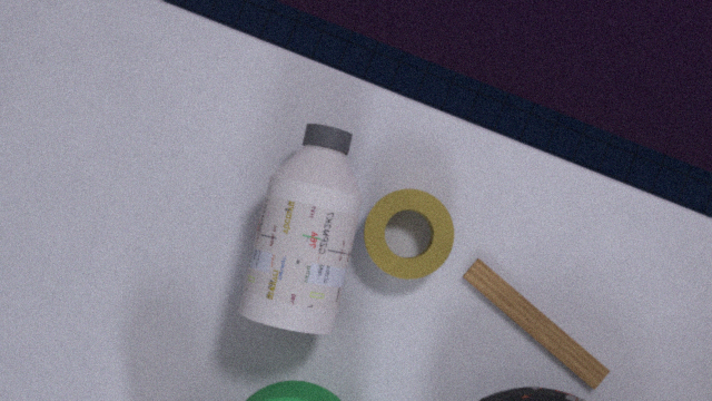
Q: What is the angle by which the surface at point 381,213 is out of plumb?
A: 90°
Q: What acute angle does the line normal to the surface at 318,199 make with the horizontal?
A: 80°
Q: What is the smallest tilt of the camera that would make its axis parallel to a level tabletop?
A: 87°
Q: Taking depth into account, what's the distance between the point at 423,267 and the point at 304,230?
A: 3 inches
